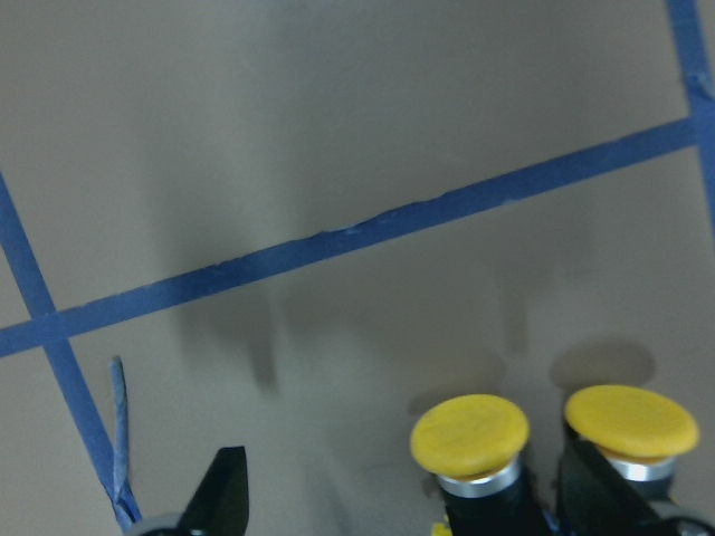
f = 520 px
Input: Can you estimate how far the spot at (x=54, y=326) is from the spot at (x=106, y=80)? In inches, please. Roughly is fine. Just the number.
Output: 4
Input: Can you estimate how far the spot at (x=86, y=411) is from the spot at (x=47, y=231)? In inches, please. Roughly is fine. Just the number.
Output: 3
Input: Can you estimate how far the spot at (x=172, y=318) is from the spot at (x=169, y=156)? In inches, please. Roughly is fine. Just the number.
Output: 2
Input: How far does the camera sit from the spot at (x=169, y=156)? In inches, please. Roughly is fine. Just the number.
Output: 7
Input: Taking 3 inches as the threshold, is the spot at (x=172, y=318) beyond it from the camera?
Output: yes
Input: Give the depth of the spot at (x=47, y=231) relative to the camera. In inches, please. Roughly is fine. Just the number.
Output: 7
